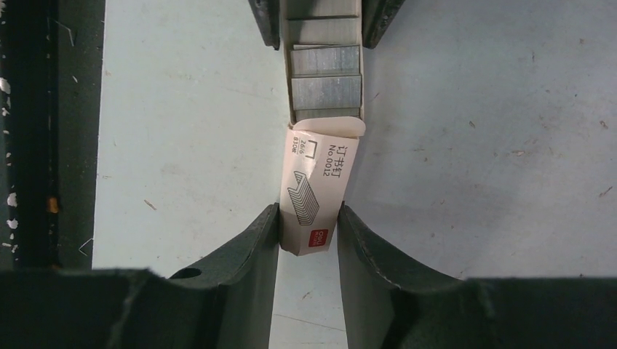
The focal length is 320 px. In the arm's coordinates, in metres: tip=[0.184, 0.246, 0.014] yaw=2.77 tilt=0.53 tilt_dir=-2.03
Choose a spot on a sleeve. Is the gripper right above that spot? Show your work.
Sleeve: at (318, 185)
Where the gripper would land: (307, 210)
Error right in the picture ≈ 0.004 m
Error up in the picture ≈ 0.020 m
Picture right, in the arm's axes = (cos(yaw), sin(yaw)) = (cos(2.77), sin(2.77)) = (-0.932, 0.363)
Picture up, in the arm's axes = (-sin(yaw), cos(yaw)) = (-0.363, -0.932)
Move = error right × picture right + error up × picture up = 0.004 × (-0.932, 0.363) + 0.020 × (-0.363, -0.932) = (-0.011, -0.017) m
New position = tip + move = (0.184, 0.246) + (-0.011, -0.017) = (0.173, 0.229) m
Distance to move = √((-0.011)² + (-0.017)²) = 0.02025 m
Lined up (within 0.02 m)? 0.02025 ≥ 0.02, so no
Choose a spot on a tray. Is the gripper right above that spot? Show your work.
Tray: at (324, 33)
Where the gripper would land: (307, 210)
Error right in the picture ≈ 0.007 m
Error up in the picture ≈ 0.077 m
Picture right, in the arm's axes = (cos(yaw), sin(yaw)) = (cos(2.77), sin(2.77)) = (-0.932, 0.363)
Picture up, in the arm's axes = (-sin(yaw), cos(yaw)) = (-0.363, -0.932)
Move = error right × picture right + error up × picture up = 0.007 × (-0.932, 0.363) + 0.077 × (-0.363, -0.932) = (-0.034, -0.069) m
New position = tip + move = (0.184, 0.246) + (-0.034, -0.069) = (0.150, 0.177) m
Distance to move = √((-0.034)² + (-0.069)²) = 0.077 m
Lined up (within 0.02 m)? 0.077 ≥ 0.02, so no
